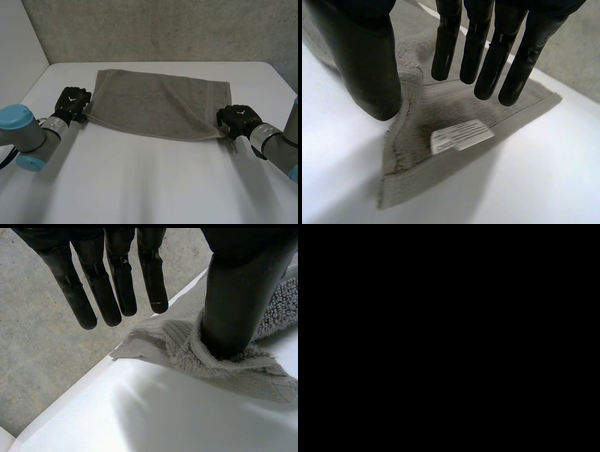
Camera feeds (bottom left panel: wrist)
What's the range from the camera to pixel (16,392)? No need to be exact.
47 cm, roughly.
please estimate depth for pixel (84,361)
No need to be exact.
Roughly 53 cm.
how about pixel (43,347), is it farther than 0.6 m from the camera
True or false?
False
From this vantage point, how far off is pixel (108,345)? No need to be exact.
Its depth is about 55 cm.
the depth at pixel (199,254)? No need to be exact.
Its depth is about 66 cm.
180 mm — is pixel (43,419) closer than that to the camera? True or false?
False
